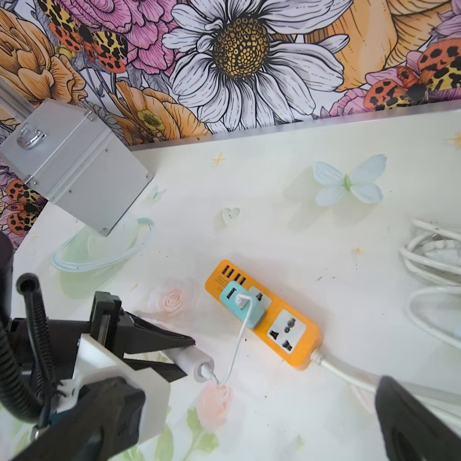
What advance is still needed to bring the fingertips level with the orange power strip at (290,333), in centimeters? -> 15.1 cm
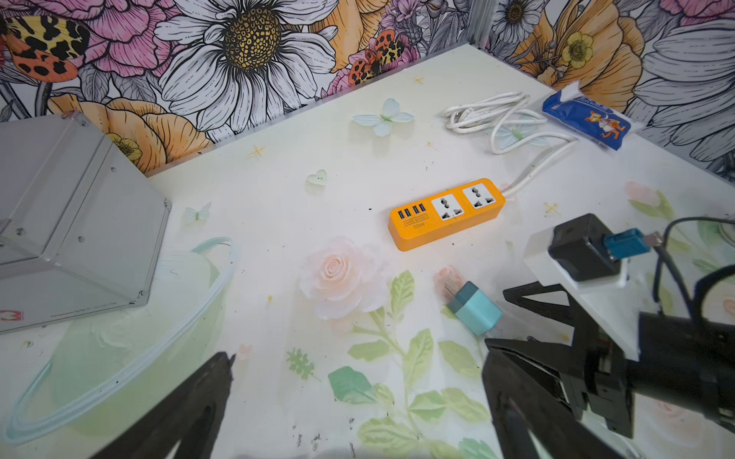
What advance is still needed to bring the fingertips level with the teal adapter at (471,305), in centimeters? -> 14.5 cm
